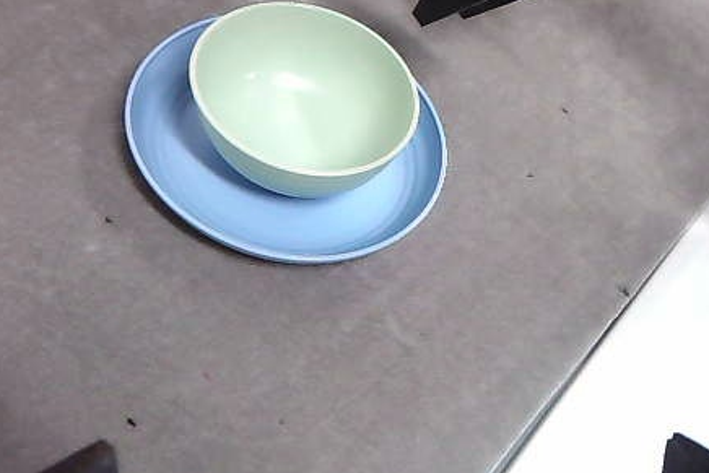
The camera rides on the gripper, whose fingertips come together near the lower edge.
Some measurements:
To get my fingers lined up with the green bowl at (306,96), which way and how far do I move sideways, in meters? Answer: left by 0.060
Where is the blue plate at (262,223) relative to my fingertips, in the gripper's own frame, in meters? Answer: left by 0.079; down by 0.052; forward by 0.321
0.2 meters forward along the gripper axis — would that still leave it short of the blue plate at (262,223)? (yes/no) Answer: Yes.
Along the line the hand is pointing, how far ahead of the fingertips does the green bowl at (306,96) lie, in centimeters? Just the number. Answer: 41.2
